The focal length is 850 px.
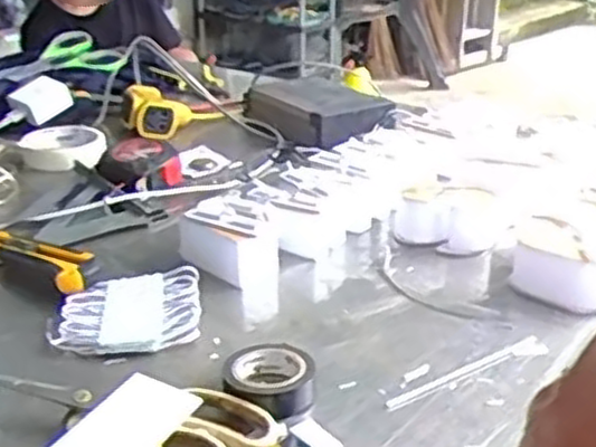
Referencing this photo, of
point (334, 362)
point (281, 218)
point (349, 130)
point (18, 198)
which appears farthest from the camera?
point (349, 130)

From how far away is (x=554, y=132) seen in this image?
0.94 metres

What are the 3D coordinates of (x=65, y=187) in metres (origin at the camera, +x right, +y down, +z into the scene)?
(-0.245, -0.038, 0.898)

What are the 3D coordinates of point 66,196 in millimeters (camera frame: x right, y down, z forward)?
(-234, -28, 863)

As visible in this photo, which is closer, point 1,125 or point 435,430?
point 435,430

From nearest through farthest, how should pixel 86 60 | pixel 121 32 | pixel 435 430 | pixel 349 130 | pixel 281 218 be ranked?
pixel 435 430 → pixel 281 218 → pixel 349 130 → pixel 86 60 → pixel 121 32

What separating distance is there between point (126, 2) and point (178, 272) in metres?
1.69

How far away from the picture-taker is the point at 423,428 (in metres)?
0.53

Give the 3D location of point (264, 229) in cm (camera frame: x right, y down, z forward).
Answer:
(-2.8, 0.5, 69.9)

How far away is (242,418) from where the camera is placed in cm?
53.0

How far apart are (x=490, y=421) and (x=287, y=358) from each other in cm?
13.8

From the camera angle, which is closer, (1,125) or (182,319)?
(182,319)

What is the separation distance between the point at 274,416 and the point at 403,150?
0.41 m

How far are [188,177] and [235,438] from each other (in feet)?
1.52

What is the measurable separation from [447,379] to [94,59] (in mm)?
851

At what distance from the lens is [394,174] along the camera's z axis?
0.83 meters

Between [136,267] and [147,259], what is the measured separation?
27 mm

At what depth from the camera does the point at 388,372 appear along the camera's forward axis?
0.58 m

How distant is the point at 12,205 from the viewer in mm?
883

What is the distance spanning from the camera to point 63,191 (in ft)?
2.89

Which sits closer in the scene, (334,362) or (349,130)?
(334,362)

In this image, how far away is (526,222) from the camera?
81.5 cm

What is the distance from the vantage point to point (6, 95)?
107.3 centimetres
